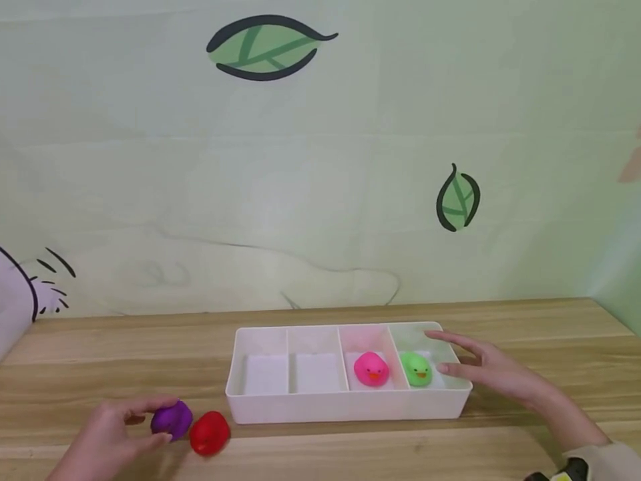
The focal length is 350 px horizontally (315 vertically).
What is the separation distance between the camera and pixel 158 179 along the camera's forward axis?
1.466 ft

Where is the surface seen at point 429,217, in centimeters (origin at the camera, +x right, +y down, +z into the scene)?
(15.9, -3.7, 52.2)

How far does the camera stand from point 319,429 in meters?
0.433

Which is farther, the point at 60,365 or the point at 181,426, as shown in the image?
the point at 60,365

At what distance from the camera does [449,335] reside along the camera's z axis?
1.552 feet

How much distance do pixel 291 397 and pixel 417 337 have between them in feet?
0.680

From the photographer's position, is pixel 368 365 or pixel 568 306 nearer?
pixel 368 365

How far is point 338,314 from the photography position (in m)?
0.623

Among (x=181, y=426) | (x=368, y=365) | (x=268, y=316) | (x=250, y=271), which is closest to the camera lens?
(x=181, y=426)

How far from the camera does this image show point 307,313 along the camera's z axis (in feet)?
2.052

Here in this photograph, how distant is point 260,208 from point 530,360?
465 mm

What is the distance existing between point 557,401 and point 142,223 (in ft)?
1.819

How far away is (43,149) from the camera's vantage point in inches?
15.60

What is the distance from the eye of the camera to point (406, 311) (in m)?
0.625

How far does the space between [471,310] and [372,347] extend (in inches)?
8.62

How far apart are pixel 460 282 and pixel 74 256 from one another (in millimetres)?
631

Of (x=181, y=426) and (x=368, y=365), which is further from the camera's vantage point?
(x=368, y=365)

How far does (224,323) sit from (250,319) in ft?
0.152

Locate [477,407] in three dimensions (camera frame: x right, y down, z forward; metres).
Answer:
(0.201, 0.239, 0.465)

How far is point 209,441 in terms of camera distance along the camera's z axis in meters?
0.385

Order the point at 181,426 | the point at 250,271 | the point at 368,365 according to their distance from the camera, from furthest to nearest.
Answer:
the point at 250,271, the point at 368,365, the point at 181,426

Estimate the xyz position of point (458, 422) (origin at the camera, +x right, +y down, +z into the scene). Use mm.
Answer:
(170, 252, 447)

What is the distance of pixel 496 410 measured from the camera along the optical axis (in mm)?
461
